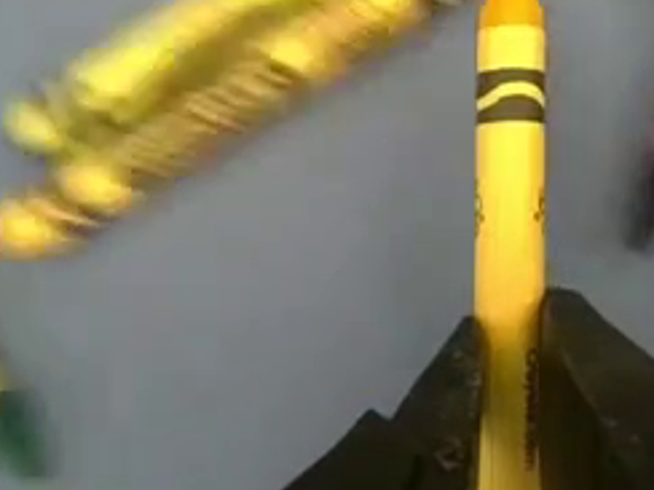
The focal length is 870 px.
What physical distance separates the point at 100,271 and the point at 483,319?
6.1 cm

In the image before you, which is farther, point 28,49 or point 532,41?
point 28,49

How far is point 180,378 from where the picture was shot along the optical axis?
13.0 centimetres

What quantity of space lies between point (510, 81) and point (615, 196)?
0.082ft

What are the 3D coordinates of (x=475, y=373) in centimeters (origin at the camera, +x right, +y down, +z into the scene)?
(1.4, 1.2, 8.3)

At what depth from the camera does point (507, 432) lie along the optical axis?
0.092m

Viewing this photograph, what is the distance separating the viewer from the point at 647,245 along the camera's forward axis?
113mm

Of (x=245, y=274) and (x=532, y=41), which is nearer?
(x=532, y=41)

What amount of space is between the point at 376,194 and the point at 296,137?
1.4 centimetres

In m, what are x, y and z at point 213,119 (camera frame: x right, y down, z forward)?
(-0.016, -0.018, 0.124)

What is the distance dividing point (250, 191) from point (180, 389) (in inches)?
1.20

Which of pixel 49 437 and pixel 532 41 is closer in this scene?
pixel 532 41

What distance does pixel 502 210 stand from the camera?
101 millimetres

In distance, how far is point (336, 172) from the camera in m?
0.125

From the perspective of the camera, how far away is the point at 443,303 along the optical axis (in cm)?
12.1

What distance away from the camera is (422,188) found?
12.2cm

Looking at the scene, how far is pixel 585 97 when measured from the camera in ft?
0.381

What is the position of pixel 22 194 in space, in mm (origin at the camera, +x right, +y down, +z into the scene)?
(-46, -8, 136)

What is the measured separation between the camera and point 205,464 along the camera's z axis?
129 millimetres

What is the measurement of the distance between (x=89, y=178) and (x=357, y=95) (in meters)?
0.040

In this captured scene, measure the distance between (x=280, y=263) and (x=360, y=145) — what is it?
2.1cm
